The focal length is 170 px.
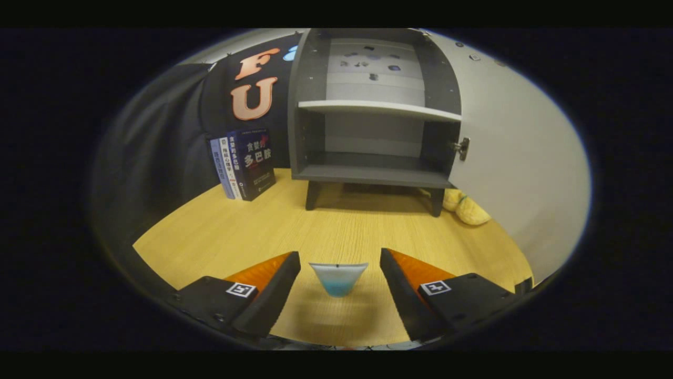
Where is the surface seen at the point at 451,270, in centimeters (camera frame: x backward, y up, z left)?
(-24.7, -16.2, -21.1)

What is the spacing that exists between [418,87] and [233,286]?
0.839m

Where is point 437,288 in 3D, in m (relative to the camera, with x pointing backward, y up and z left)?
(-0.071, -0.058, -0.054)

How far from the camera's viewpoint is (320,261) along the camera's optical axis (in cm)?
28.9

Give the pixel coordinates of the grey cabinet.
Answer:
[374,175]

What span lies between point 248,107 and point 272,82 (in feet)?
0.681

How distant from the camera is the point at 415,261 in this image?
0.119 meters

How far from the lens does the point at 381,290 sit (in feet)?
0.743

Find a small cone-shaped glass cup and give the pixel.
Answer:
[338,278]

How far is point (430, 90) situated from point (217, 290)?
0.772m

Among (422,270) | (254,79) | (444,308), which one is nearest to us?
(444,308)

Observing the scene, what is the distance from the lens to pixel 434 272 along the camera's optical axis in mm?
98

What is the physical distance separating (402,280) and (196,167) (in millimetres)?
1208

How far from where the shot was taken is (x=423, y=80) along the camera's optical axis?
498 mm

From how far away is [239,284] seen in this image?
0.075 m

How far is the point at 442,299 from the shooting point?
6.0cm

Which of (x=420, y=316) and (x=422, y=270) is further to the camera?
(x=422, y=270)

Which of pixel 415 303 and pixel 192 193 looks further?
pixel 192 193

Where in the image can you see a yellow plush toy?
(465,206)

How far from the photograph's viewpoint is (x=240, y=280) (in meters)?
0.087
